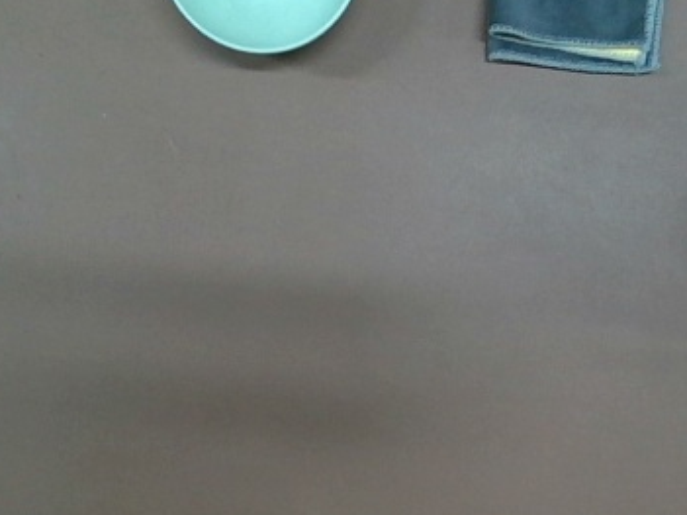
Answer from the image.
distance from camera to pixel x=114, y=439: 0.608 meters
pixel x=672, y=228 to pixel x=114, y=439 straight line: 0.463 meters
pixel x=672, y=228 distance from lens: 0.553 meters
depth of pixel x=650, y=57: 0.550 meters
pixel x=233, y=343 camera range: 0.594 meters
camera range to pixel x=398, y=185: 0.575 meters
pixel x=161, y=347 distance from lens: 0.600 meters
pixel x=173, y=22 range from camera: 0.590 meters
